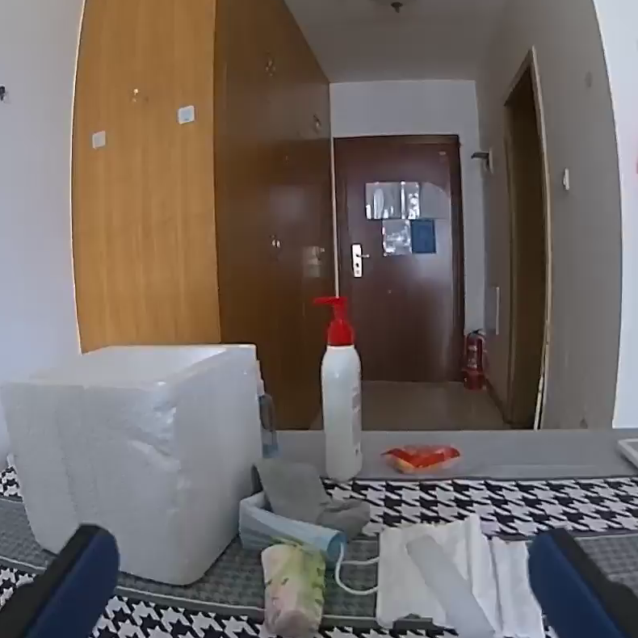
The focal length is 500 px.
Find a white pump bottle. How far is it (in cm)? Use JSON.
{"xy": [342, 404], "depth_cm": 52.2}
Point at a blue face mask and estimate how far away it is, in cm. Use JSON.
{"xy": [290, 533], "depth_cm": 36.7}
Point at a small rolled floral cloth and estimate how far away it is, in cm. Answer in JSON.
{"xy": [294, 585], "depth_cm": 31.1}
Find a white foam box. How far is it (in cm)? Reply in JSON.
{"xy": [136, 452], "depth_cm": 32.9}
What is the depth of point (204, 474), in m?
0.370
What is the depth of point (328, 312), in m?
3.665
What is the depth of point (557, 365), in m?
1.956
